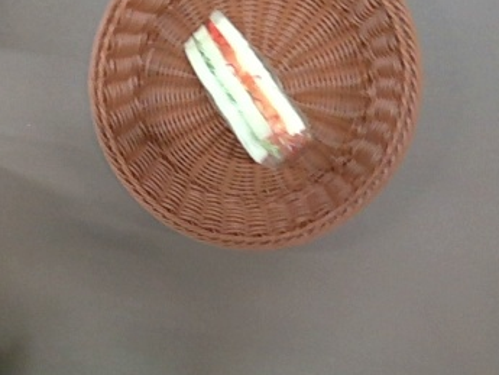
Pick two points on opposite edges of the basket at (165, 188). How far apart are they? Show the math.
True span ~ 29.0 cm
Edge pixels: (88, 78), (420, 78)
Span in pixels = 420 - 88 = 332 px
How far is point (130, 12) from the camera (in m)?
0.489
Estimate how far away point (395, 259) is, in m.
0.603
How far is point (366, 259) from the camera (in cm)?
60.5
